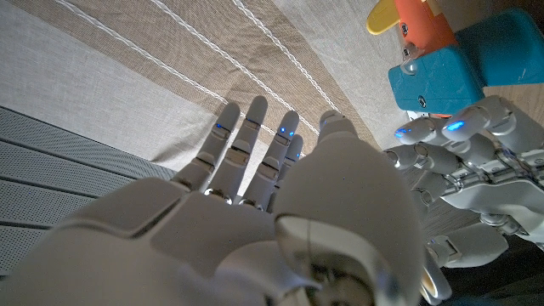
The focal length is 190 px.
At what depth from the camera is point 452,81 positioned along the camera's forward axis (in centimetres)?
26.8

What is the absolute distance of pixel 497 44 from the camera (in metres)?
0.26

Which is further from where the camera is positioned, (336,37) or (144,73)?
(336,37)

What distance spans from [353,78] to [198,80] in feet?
1.64

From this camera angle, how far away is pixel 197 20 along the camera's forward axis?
433mm

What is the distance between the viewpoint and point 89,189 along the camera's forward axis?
1.08 meters

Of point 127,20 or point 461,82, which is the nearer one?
point 461,82

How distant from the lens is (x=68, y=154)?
3.625 ft

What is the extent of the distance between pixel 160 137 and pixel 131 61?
210 mm

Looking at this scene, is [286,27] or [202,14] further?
[286,27]

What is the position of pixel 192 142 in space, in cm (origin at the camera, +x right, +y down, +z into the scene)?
(-27.8, -5.4, 63.5)

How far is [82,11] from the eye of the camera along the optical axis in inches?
14.79

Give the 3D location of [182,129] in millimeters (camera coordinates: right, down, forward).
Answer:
(-294, -88, 597)

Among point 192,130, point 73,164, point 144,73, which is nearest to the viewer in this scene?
point 144,73

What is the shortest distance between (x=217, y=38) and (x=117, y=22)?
0.662 feet

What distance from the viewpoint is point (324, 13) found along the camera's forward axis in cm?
49.1

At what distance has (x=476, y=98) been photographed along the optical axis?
246mm

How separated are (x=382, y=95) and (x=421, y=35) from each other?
46.1cm

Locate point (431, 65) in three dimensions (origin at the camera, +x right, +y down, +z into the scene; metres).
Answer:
(0.245, -0.136, 0.296)

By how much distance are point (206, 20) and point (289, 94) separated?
0.952 feet

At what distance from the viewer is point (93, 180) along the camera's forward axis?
44.05 inches

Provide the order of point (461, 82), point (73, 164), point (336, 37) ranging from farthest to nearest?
point (73, 164) > point (336, 37) > point (461, 82)

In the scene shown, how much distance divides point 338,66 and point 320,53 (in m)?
0.08
